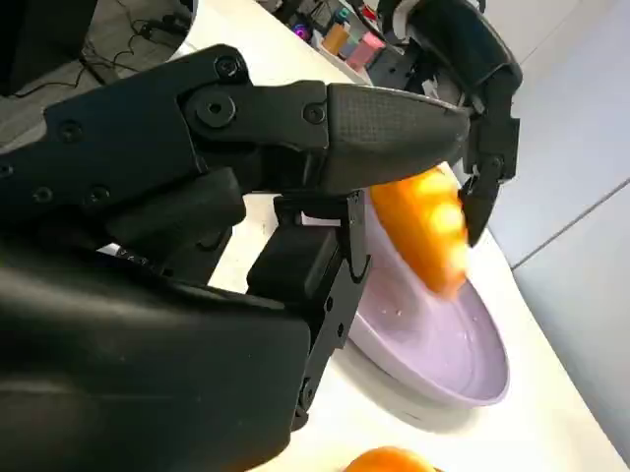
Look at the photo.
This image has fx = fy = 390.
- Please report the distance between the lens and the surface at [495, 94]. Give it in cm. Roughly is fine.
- About 25 centimetres.
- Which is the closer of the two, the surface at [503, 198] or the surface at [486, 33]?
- Should be the surface at [486, 33].
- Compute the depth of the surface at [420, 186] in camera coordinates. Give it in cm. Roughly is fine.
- It's 25 centimetres away.
